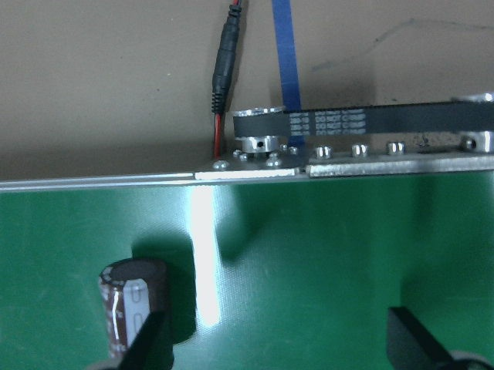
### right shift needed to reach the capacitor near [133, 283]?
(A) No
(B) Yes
A

